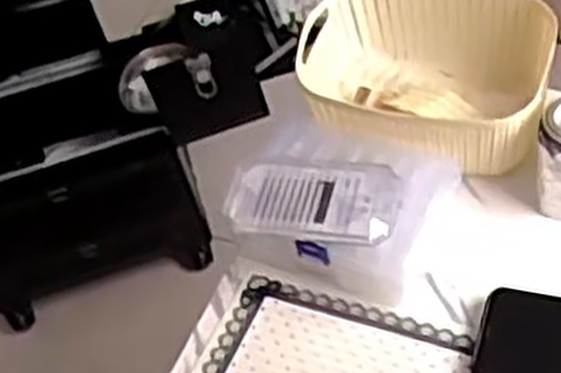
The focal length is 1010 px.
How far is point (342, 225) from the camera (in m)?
0.781
